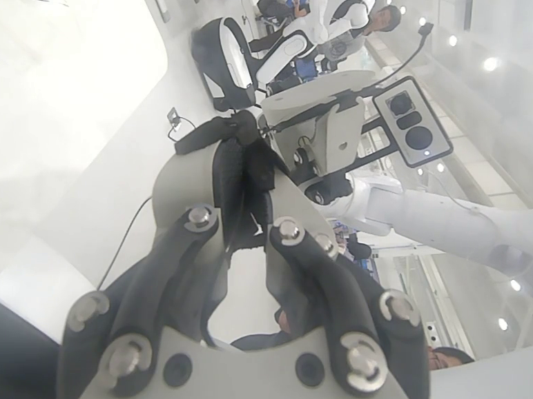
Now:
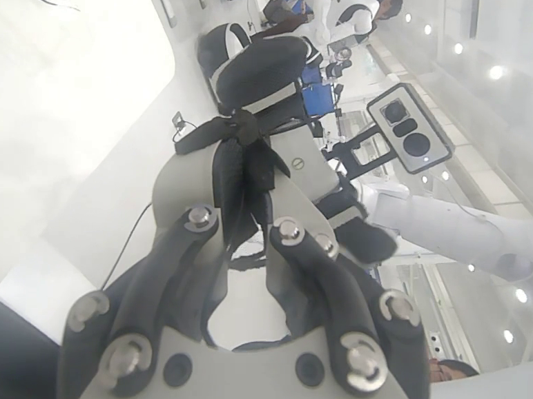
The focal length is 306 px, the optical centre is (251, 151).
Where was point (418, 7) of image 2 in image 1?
[412, 0]
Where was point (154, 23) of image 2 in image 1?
[146, 18]
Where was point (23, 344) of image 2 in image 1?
[21, 343]
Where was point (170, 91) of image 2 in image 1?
[163, 86]
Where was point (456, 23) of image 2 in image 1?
[450, 15]
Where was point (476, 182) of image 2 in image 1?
[471, 173]
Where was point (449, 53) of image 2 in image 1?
[444, 45]
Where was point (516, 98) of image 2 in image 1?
[509, 89]
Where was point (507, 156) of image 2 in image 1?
[501, 147]
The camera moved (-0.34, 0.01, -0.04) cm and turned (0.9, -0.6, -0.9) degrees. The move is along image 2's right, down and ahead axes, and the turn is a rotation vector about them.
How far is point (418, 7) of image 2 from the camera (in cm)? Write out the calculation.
Match in image 1: (412, 0)
Lens distortion: small
With the camera's turn undone = (412, 0) rotated by (-0.9, 0.6, 0.9) degrees = (417, 8)
Disparity in x = 417 − 418 = -1 px, too small to triangulate
Estimated depth ≈ 617.7 cm
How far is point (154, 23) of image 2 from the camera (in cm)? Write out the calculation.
Match in image 1: (146, 18)
Lens distortion: small
With the camera's turn undone = (146, 18) rotated by (-0.9, 0.6, 0.9) degrees = (152, 23)
Disparity in x = 152 − 154 = -2 px, too small to triangulate
Estimated depth ≈ 50.2 cm
